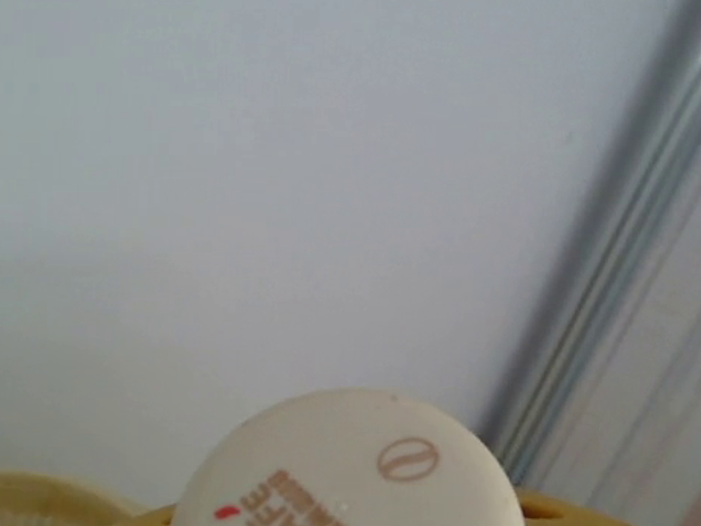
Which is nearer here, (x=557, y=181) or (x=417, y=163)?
(x=417, y=163)

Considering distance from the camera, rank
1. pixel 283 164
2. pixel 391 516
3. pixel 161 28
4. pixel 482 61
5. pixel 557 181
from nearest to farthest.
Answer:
pixel 391 516 < pixel 161 28 < pixel 283 164 < pixel 482 61 < pixel 557 181

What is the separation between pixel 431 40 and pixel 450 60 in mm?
35

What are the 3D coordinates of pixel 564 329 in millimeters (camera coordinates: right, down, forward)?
(311, 96, 849)

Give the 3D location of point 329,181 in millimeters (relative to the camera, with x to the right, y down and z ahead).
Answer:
(-20, -76, 564)

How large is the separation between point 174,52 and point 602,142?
58.8 cm

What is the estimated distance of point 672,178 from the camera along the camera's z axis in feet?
2.469

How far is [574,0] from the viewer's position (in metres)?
0.643

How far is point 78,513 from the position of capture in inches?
11.46

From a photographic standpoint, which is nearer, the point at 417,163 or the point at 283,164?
the point at 283,164

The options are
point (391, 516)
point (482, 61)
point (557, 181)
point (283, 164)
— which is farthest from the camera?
point (557, 181)

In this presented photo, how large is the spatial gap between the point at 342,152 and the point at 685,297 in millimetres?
489

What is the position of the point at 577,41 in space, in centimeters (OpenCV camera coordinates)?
(25.6, -24.9, 67.7)

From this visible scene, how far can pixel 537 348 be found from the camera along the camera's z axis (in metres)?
0.891

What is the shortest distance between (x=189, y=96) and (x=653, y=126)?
618 mm

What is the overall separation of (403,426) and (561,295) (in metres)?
0.855

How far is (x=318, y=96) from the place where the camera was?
0.515m

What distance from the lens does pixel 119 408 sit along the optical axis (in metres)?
0.538

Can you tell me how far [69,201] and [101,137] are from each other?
0.052 m

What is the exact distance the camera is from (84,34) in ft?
1.291

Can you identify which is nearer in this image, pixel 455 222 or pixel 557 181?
pixel 455 222

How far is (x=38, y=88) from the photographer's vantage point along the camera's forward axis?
392 millimetres

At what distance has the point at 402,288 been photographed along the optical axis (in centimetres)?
69.3
